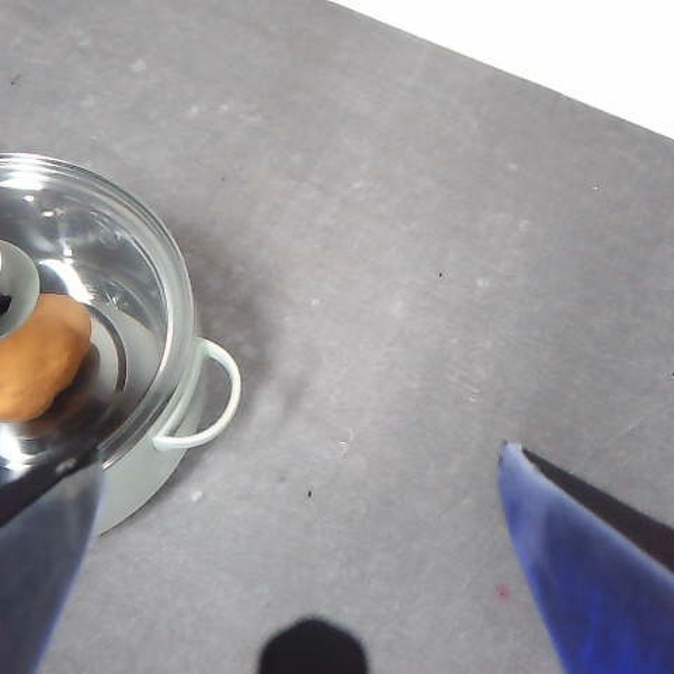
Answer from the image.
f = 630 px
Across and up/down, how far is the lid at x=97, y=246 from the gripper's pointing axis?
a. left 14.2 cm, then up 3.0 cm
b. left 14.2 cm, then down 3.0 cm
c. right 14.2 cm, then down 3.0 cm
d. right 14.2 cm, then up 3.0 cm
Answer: b
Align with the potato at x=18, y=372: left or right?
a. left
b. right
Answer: a
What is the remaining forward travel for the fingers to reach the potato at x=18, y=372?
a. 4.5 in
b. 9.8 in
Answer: b
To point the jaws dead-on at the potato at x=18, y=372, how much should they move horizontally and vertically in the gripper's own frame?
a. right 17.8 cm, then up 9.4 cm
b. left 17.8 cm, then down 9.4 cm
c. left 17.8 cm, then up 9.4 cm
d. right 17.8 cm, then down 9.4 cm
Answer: b
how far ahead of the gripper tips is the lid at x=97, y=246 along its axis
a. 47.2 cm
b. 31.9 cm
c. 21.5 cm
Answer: b
